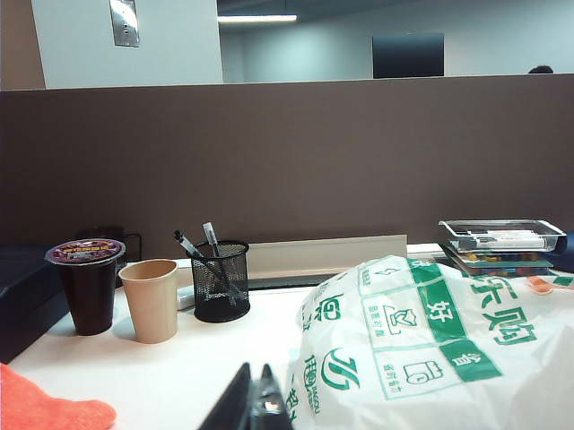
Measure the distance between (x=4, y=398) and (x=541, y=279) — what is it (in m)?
0.50

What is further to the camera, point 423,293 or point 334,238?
point 334,238

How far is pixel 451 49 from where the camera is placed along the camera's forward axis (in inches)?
183.00

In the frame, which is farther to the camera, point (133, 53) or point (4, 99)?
point (133, 53)

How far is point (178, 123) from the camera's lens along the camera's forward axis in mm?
727

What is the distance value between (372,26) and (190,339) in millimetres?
5168

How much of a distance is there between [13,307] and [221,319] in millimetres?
257

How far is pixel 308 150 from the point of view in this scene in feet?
2.49

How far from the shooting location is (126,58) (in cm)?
200.9

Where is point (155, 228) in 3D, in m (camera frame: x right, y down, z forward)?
(-0.263, 0.024, 0.771)

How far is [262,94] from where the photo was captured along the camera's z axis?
2.386 feet

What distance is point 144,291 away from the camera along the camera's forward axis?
50.6cm

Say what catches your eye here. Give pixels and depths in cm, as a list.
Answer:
- pen cup (221, 282): 58.1 cm

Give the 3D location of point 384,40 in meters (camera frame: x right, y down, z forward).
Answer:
(0.776, -1.522, 3.546)

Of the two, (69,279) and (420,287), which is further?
(69,279)

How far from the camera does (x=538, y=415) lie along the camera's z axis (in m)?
0.21

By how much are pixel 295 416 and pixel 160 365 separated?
266mm

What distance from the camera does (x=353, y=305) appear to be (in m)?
0.30
